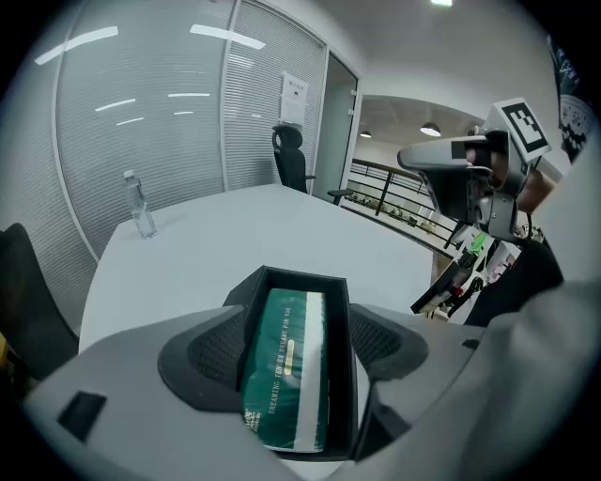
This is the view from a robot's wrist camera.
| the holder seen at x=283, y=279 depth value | 200 mm. |
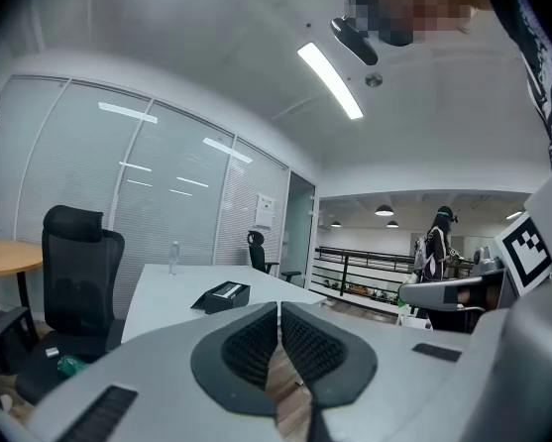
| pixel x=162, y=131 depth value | 1228 mm. |
